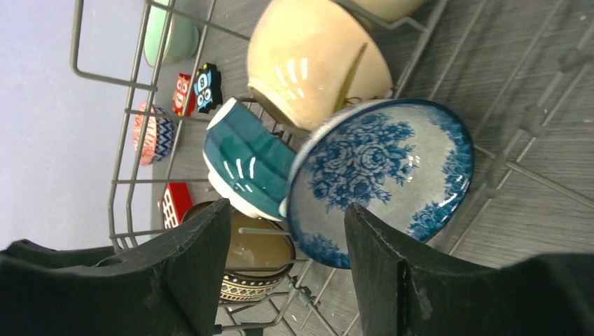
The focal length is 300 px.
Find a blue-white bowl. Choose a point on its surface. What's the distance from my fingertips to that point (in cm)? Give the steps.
Where the fingertips would meet: pixel (287, 208), depth ≈ 14.9 cm
Blue-white bowl: pixel (384, 159), depth ≈ 20.6 cm
Forward = object depth − fingertip depth = 20.6 − 14.9 = 5.7 cm
Right of the fingertips ≈ 6.5 cm
Down from the fingertips ≈ -2.7 cm
Straight-line distance = √(forward² + right² + down²) = √(5.7² + 6.5² + (-2.7)²) = 9.1 cm
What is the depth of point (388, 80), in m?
0.197
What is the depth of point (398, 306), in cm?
7.5
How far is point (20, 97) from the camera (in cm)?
56.3
